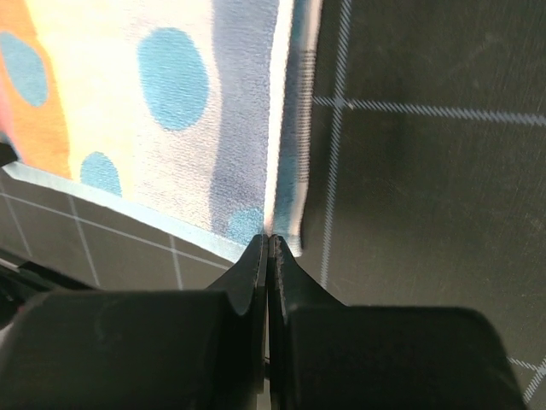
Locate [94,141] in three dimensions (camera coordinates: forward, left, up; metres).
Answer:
(0.208, 0.113, 0.040)

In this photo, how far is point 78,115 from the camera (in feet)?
0.670

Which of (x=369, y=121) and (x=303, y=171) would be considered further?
(x=303, y=171)

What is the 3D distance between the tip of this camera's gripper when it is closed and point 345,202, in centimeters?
4.2

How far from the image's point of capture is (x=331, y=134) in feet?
0.481

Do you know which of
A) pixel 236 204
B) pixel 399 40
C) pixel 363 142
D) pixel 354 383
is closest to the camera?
pixel 354 383

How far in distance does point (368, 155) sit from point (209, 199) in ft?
0.295

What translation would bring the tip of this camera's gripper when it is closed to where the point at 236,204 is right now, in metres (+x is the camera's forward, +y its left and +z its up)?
(0.030, 0.017, 0.018)

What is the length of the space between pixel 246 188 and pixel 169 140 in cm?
5.1

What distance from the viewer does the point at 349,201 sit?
156 millimetres

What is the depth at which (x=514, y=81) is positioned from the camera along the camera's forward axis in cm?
11.0

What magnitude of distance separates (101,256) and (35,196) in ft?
0.272

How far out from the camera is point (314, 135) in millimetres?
150

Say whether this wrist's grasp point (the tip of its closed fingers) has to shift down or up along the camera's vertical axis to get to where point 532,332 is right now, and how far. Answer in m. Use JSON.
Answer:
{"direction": "down", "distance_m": 0.037}

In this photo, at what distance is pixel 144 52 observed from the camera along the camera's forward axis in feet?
0.539

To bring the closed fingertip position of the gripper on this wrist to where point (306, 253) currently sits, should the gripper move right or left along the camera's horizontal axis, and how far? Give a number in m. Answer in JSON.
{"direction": "right", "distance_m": 0.020}

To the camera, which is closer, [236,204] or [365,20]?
[365,20]

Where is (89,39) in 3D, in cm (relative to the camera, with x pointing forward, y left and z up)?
(17.6, 9.8, 8.8)

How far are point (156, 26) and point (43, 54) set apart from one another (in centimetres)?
9.1

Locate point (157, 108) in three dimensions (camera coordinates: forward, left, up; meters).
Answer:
(0.175, 0.061, 0.051)

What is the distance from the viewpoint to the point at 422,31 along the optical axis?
116 millimetres

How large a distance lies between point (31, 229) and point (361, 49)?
0.343 metres

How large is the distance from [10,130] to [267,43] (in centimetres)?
22.2

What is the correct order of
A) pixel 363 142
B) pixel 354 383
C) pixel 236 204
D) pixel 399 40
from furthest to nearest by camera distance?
pixel 236 204 > pixel 363 142 > pixel 399 40 > pixel 354 383

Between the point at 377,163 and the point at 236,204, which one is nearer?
the point at 377,163

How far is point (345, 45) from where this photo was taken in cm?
12.9

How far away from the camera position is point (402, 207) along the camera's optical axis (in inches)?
5.76
